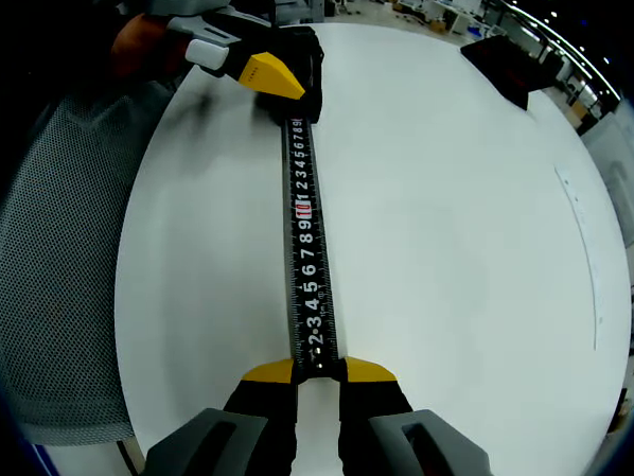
I'm wondering how far the point at column 372, row 334 is from the blade @ column 305, row 253. Report lengths in cm. Number only. 6.6
Tell which is farther away: the point at column 391, row 162 or the point at column 245, row 298. point at column 391, row 162
Which of the point at column 397, row 62 or the blade @ column 305, row 253 is the shorter distance from the camera? blade @ column 305, row 253
From the camera, how far is the point at column 372, row 334? Report lengths in cm. Number only. 12.8
What's the 3D distance the point at column 391, row 162 to the point at column 480, row 265? Report lengths in cm. Number only. 11.0
